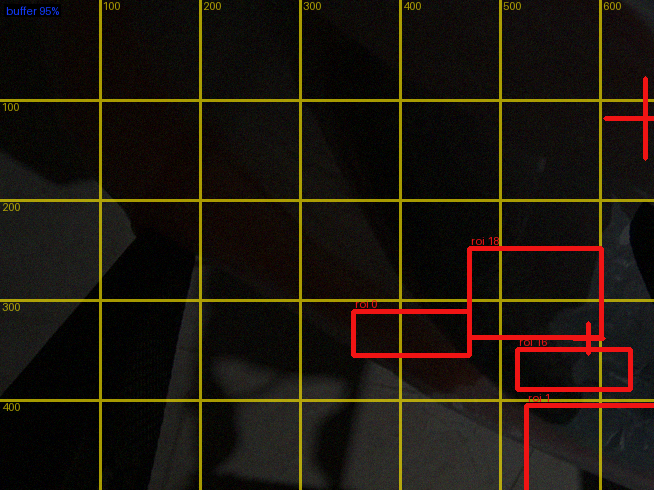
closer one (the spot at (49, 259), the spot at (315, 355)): the spot at (49, 259)
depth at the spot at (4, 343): 421 mm
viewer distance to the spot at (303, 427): 488 mm
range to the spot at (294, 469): 512 mm
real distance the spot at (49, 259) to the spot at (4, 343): 74 mm
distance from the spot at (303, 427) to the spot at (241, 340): 104 mm
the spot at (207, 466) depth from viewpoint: 491 mm
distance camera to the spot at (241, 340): 440 mm
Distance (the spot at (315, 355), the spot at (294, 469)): 120 mm
